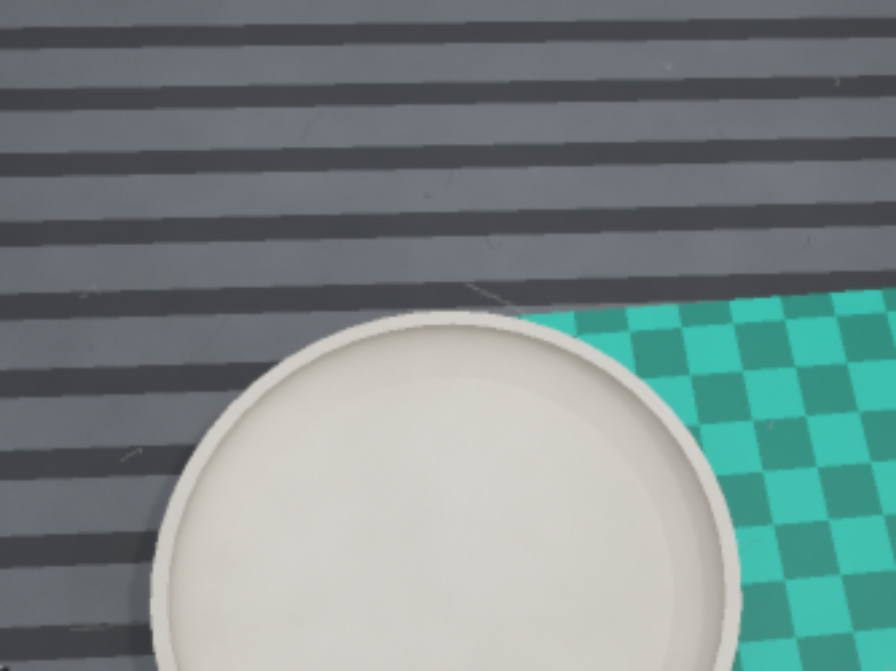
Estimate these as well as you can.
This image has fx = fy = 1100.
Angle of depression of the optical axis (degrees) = 63
